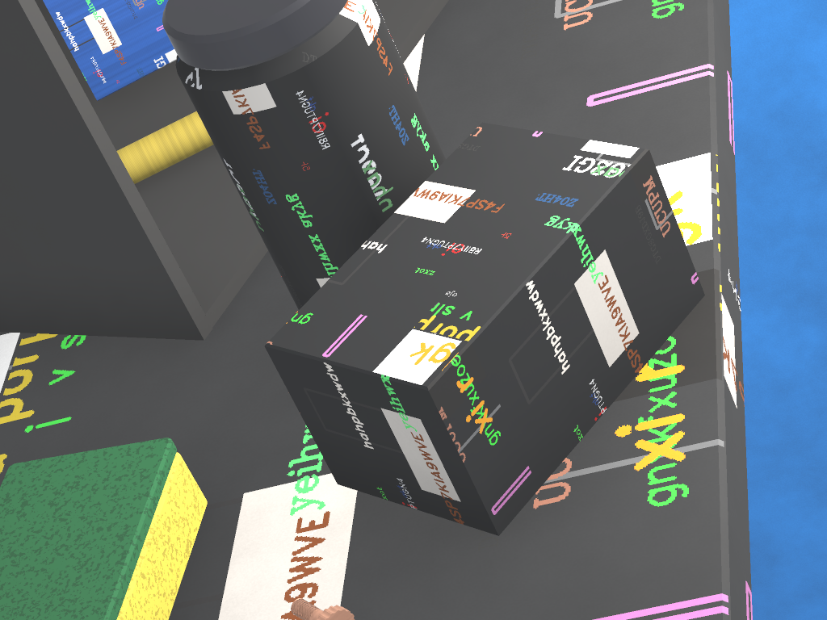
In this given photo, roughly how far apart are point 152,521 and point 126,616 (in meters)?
0.042

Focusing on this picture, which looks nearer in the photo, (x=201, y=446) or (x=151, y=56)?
(x=201, y=446)

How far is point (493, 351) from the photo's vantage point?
764mm

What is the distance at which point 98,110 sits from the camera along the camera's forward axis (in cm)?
110.1

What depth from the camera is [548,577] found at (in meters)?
0.759

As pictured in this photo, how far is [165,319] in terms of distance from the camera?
93.7cm

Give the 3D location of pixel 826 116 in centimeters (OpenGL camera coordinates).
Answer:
(25.7, 12.0, -149.0)

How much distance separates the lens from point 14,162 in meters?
0.911

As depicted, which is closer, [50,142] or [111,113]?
[50,142]

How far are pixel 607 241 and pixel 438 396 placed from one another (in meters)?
0.089

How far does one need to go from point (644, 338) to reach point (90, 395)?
0.236 metres

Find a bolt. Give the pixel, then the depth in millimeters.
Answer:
(316, 613), 771 millimeters

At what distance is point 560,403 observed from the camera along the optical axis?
0.793 m

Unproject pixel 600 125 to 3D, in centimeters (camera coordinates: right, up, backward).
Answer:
(7.4, 7.3, -95.0)

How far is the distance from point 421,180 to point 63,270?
17.1cm

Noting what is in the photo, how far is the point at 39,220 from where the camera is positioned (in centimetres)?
92.9

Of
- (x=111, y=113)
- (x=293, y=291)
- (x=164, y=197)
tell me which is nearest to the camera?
(x=293, y=291)

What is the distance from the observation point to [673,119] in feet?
3.063
